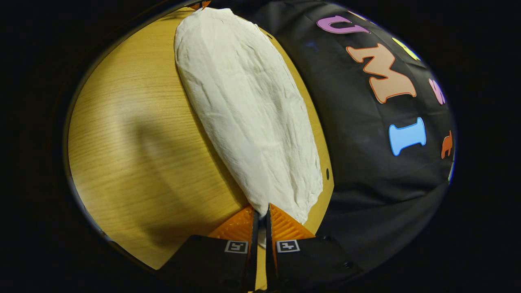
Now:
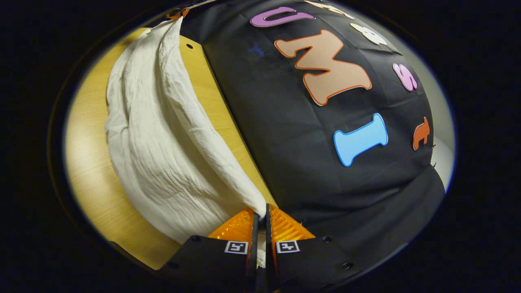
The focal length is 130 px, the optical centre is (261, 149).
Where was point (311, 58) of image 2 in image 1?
[375, 66]
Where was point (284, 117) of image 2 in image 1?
[356, 108]
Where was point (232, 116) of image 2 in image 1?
[313, 100]
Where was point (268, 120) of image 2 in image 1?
[343, 108]
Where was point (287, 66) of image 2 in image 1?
[356, 69]
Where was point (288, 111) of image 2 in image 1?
[358, 103]
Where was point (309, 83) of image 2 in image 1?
[374, 84]
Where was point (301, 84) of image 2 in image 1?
[367, 84]
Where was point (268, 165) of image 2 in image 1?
[338, 144]
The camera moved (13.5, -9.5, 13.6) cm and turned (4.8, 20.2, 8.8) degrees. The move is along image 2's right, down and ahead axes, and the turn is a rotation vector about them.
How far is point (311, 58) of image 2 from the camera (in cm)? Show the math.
In image 1: (375, 66)
Lens distortion: too large to triangulate
Depth ≈ 37.0 cm
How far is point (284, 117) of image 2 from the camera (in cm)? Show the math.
In image 1: (356, 108)
Lens distortion: too large to triangulate
Depth ≈ 48.0 cm
